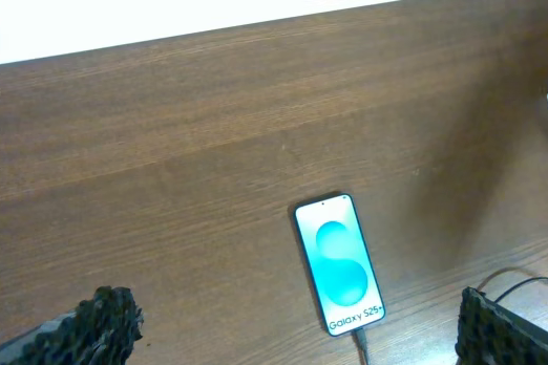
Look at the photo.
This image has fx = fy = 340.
Width-wise, the phone @ <325, 218> comes in at seven centimetres.
Lengthwise, the phone @ <325, 218> comes in at around sixteen centimetres.
The phone @ <325, 218> appears at a camera distance of forty-two centimetres.
